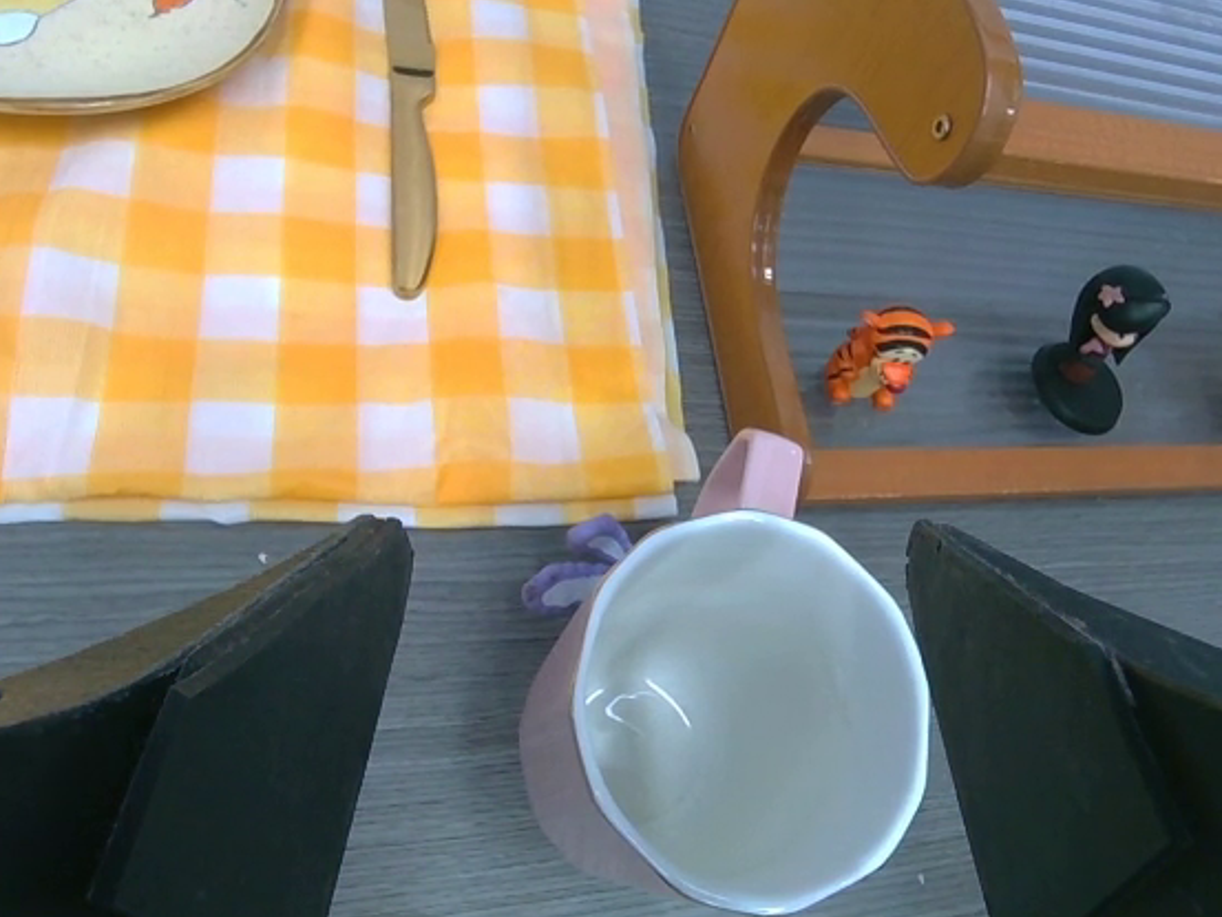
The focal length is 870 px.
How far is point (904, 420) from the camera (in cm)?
36.3
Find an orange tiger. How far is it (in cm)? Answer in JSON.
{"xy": [873, 365], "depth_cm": 31.2}
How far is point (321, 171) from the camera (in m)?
0.327
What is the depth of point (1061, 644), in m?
0.093
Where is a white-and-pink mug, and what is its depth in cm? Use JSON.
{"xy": [725, 719], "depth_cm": 26.8}
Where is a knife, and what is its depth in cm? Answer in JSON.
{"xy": [405, 14], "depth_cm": 37.7}
